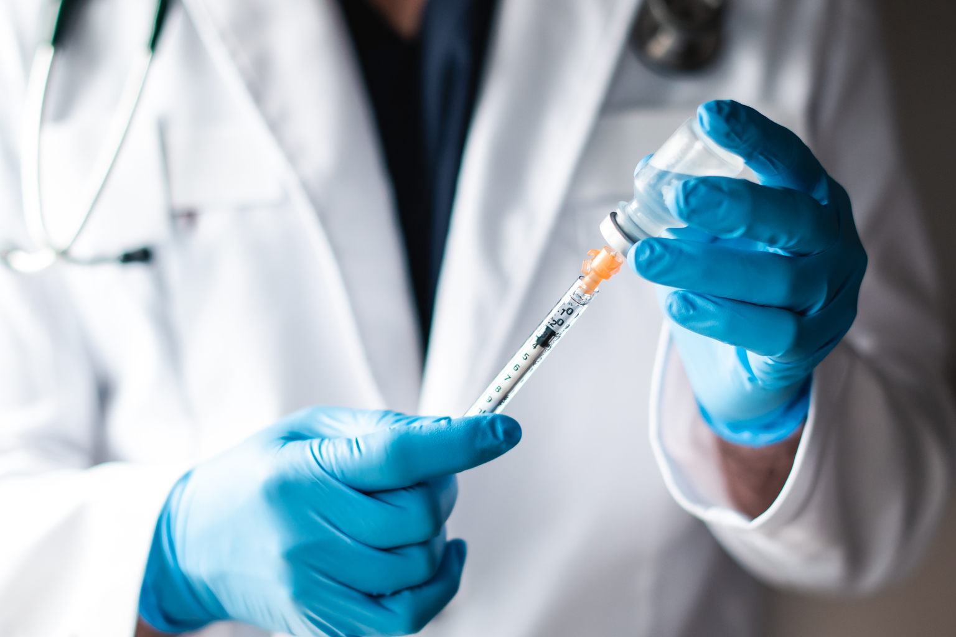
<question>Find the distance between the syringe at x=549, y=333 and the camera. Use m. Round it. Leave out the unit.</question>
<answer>0.28</answer>
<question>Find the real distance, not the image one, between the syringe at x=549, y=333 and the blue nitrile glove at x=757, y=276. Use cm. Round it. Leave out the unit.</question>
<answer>7</answer>
